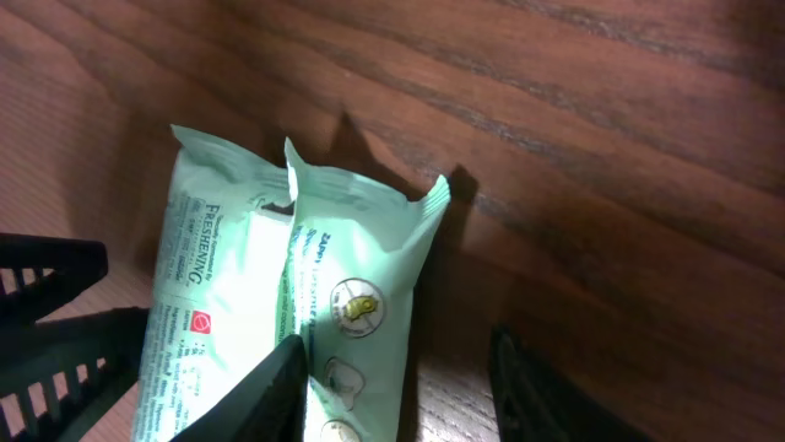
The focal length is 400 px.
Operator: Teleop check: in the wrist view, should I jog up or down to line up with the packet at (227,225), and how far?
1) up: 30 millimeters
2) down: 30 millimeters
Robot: 1
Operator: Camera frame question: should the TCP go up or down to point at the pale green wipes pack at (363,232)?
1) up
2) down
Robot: 1
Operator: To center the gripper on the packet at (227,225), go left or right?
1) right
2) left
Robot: 2
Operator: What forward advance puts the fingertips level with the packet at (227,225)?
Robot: 15 millimeters
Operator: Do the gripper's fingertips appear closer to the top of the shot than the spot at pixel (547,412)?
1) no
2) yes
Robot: 2
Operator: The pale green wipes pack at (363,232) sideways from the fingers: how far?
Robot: left: 5 millimeters
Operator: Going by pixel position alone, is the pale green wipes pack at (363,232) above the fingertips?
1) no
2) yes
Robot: 2
